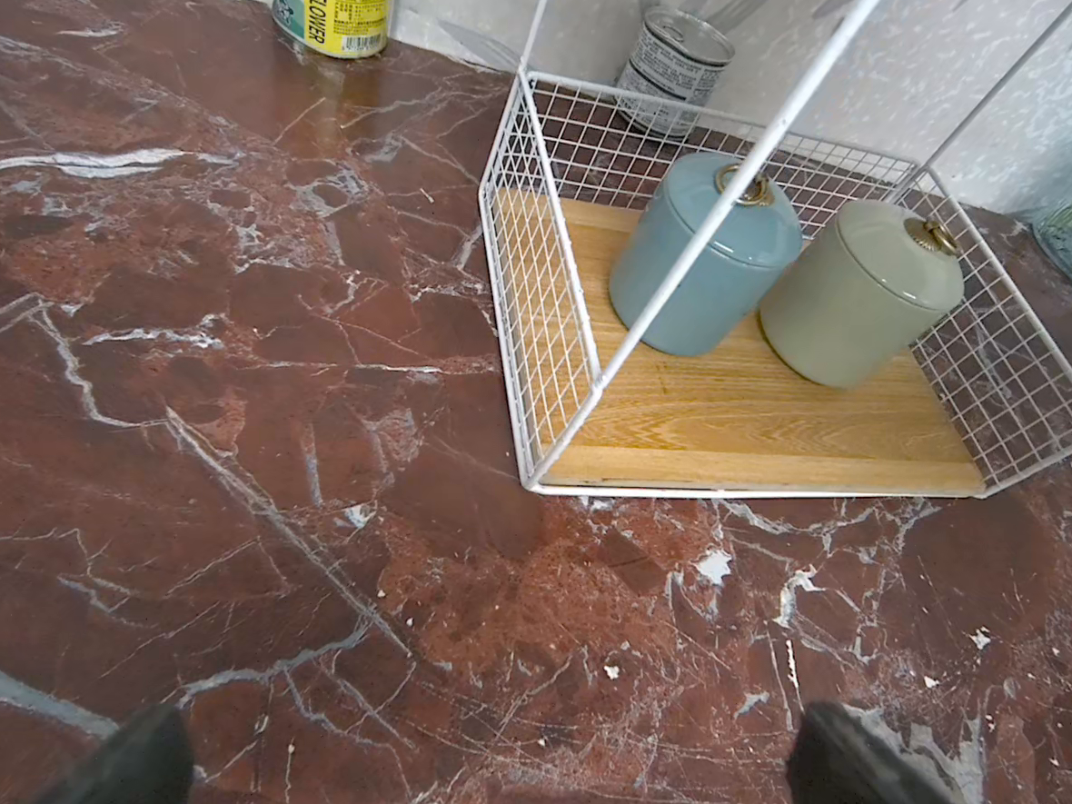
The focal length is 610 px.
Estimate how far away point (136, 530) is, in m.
0.23
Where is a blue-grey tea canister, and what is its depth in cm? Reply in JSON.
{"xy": [757, 242], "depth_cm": 28.3}
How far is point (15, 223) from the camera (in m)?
0.29
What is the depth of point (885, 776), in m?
0.08
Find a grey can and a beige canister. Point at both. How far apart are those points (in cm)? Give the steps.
Grey can: at (684, 53), depth ≈ 44.7 cm
Beige canister: at (866, 291), depth ≈ 31.3 cm
Difference in the image plane ≈ 19.0 cm
Depth difference = 44.7 − 31.3 = 13.4 cm
Distance = √(difference in the image plane² + depth difference²) = √(19.0² + 13.4²) = 23.2 cm
